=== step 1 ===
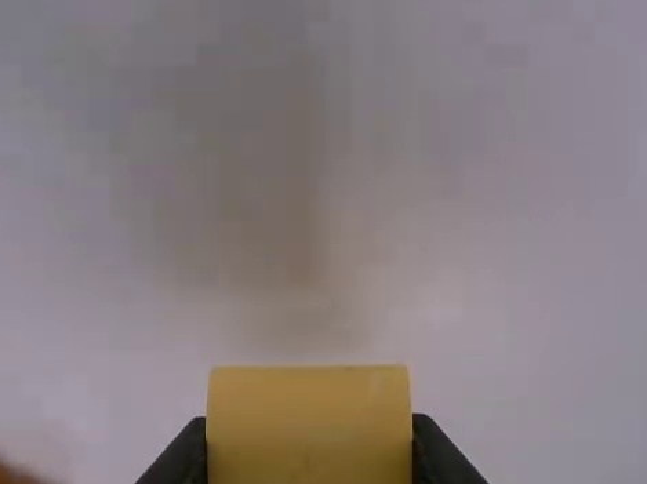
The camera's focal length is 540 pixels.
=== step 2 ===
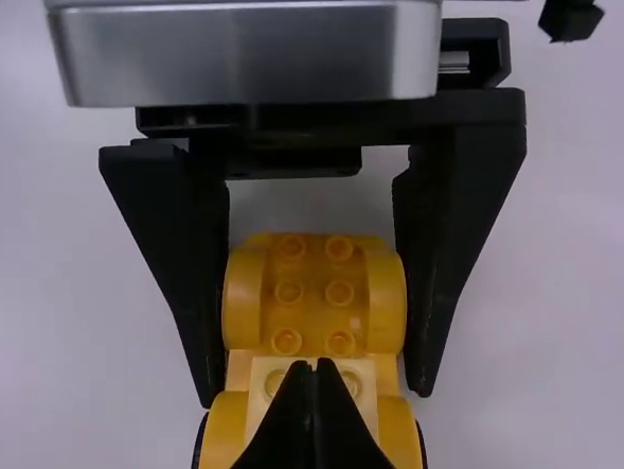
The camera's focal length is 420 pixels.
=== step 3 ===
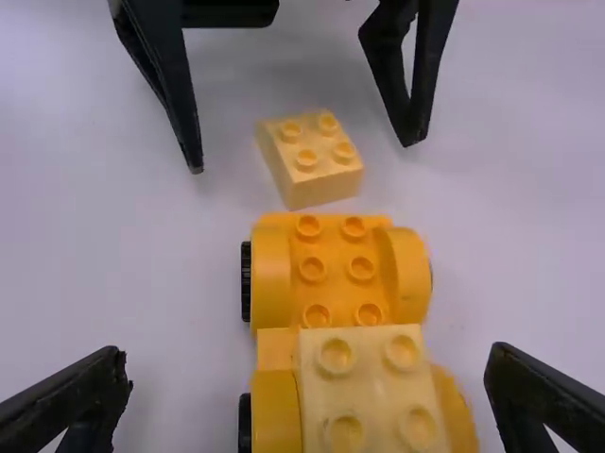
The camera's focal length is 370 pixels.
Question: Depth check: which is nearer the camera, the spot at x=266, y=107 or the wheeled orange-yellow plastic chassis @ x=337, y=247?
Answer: the wheeled orange-yellow plastic chassis @ x=337, y=247

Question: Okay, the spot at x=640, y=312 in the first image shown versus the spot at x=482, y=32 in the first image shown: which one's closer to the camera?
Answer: the spot at x=482, y=32 in the first image shown

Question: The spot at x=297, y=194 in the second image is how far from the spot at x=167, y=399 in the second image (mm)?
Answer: 93 millimetres

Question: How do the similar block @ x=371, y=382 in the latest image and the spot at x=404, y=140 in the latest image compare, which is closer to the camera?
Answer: the similar block @ x=371, y=382 in the latest image

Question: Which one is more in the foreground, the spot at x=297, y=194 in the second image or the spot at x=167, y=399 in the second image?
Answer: the spot at x=167, y=399 in the second image

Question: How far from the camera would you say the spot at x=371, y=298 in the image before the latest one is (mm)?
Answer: 115 millimetres

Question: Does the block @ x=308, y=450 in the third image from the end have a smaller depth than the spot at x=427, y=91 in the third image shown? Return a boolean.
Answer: true

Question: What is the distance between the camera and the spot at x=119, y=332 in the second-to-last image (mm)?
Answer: 147 millimetres

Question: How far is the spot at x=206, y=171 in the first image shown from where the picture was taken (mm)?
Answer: 105 millimetres

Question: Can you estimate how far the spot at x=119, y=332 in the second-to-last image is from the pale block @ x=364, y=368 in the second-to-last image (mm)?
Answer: 92 millimetres

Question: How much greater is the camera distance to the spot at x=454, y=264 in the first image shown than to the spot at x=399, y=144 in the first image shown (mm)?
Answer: 21 millimetres

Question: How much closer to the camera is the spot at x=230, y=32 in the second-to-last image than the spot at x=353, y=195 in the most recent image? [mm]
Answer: 104 millimetres

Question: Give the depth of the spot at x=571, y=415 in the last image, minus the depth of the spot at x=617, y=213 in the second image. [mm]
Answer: -111 millimetres

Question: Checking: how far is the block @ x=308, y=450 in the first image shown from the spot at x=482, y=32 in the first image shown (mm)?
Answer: 74 millimetres

